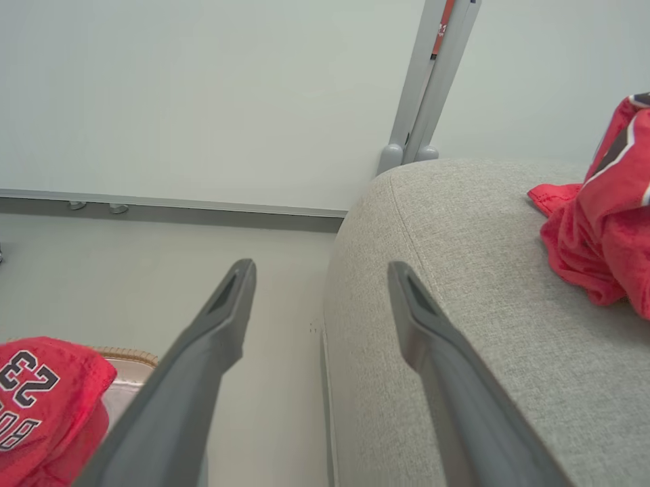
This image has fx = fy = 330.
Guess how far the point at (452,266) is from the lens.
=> The point at (452,266) lies at roughly 24.4 centimetres from the camera.
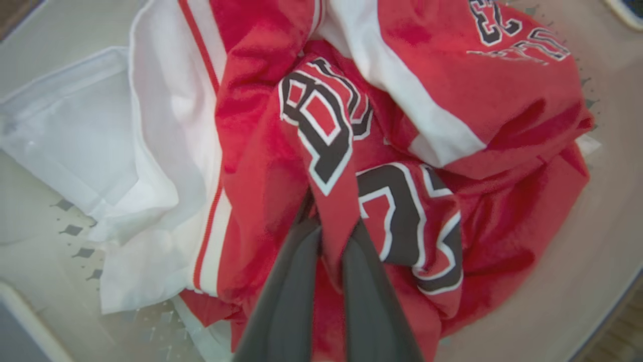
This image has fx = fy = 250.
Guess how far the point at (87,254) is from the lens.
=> The point at (87,254) lies at roughly 12.3 centimetres from the camera.
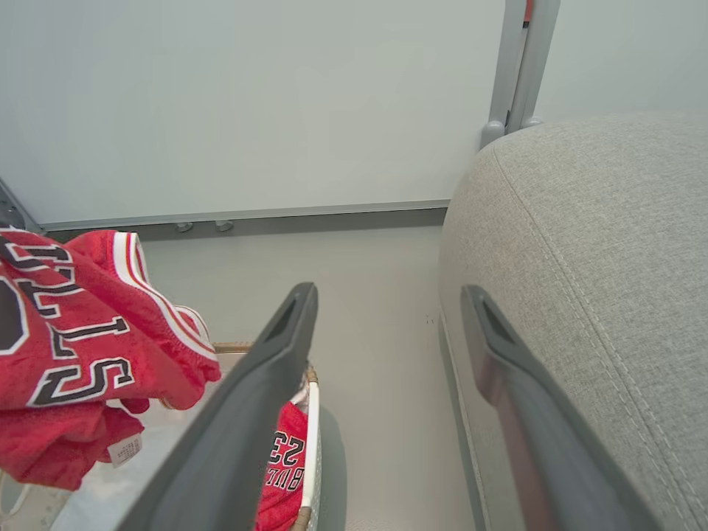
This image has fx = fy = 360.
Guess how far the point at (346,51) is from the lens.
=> The point at (346,51) lies at roughly 58.3 centimetres from the camera.
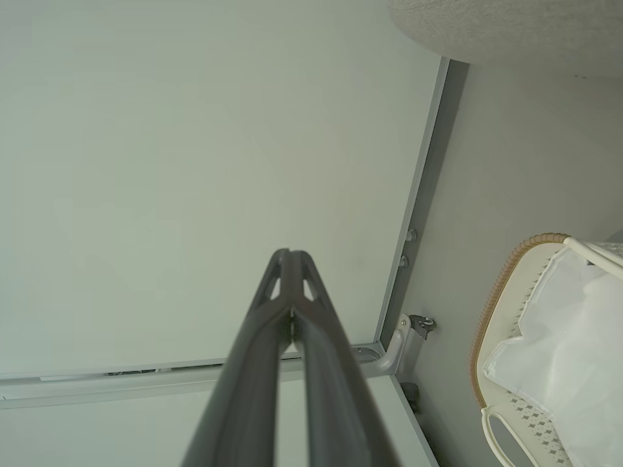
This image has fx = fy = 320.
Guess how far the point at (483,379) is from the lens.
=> The point at (483,379) lies at roughly 50.7 centimetres from the camera.
